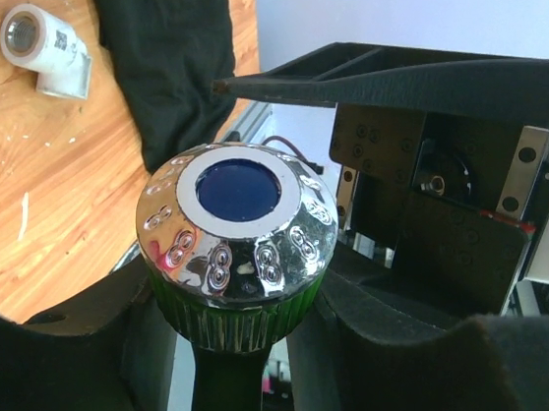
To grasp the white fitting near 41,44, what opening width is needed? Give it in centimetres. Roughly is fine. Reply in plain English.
A gripper closing on the white fitting near 41,44 needs an opening of about 4 centimetres.
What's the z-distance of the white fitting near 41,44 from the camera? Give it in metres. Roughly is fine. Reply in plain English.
The white fitting near 41,44 lies at roughly 0.25 metres from the camera.
